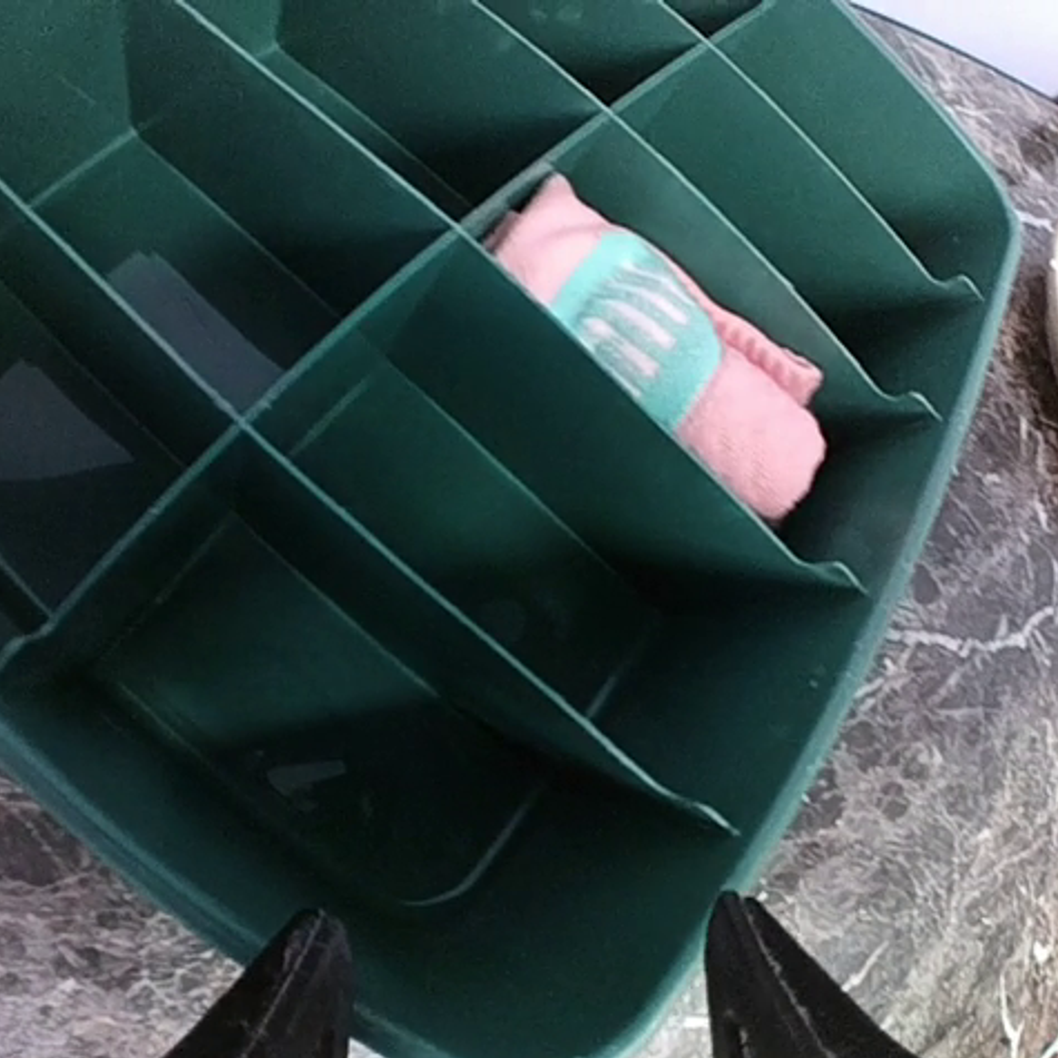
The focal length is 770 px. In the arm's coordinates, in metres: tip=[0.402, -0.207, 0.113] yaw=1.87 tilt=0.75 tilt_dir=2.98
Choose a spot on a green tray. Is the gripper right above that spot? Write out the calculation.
Green tray: at (348, 725)
Spot straight below the gripper: (373, 836)
Gap right in the picture ≈ -0.006 m
Gap up in the picture ≈ 0.028 m
Picture right, in the arm's axes = (cos(yaw), sin(yaw)) = (cos(1.87), sin(1.87)) = (-0.295, 0.956)
Picture up, in the arm's axes = (-sin(yaw), cos(yaw)) = (-0.956, -0.295)
Move = gap right × picture right + gap up × picture up = -0.006 × (-0.295, 0.956) + 0.028 × (-0.956, -0.295) = (-0.025, -0.014) m
Goal = tip + move = (0.402, -0.207) + (-0.025, -0.014) = (0.377, -0.221) m
Length of the move = √((-0.025)² + (-0.014)²) = 0.029 m
Lined up (within 0.02 m)? 0.029 ≥ 0.02, so no
